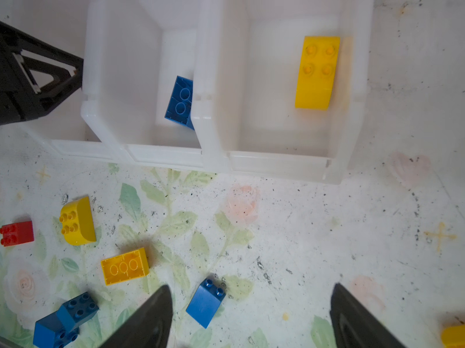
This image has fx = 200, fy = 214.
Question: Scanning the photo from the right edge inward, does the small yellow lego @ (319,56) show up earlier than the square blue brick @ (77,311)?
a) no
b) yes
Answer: b)

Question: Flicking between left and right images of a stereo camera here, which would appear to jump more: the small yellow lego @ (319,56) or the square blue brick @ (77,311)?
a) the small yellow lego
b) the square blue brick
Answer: a)

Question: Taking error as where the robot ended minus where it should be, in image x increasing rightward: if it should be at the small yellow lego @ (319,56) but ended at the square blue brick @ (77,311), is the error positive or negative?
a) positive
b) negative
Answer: b)

